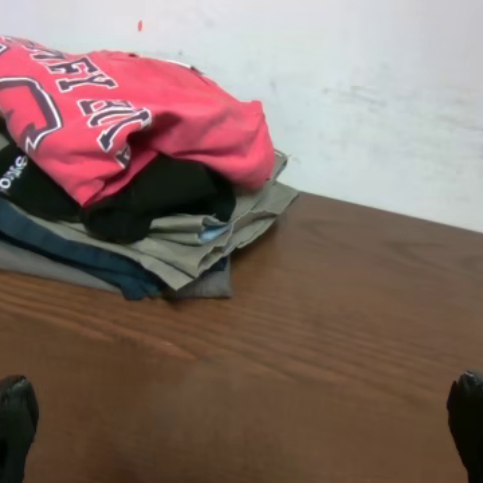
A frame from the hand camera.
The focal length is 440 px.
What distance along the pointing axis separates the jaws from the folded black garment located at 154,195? 25.6 cm
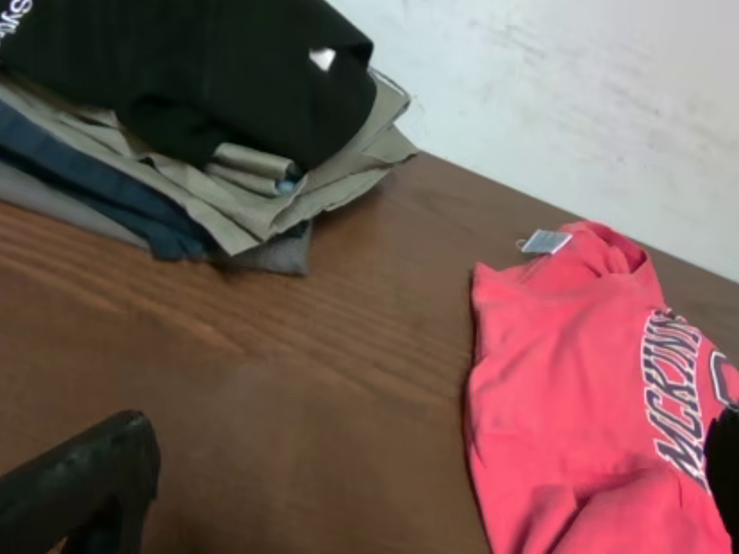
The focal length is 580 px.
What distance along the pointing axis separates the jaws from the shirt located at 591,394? 22.7 cm
